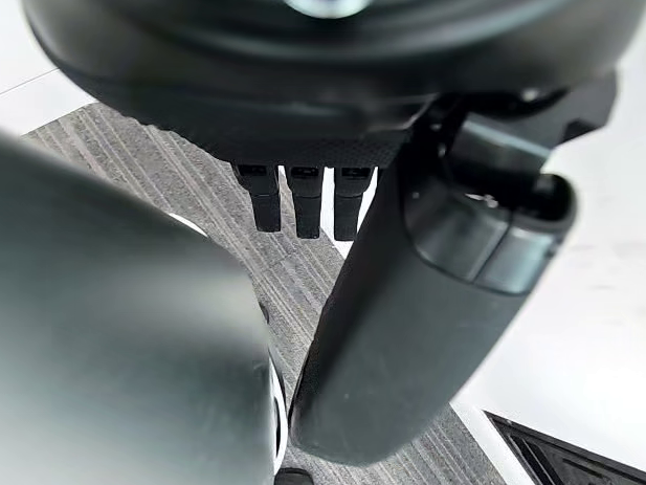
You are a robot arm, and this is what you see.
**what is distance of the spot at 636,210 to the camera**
About 17.7 cm from the camera.

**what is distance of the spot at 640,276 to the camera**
About 19.5 cm from the camera.

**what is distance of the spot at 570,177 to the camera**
About 20.0 cm from the camera.

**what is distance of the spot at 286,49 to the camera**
About 4.5 cm from the camera.

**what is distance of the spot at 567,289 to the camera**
About 24.5 cm from the camera.

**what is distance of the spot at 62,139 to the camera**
About 59.6 cm from the camera.

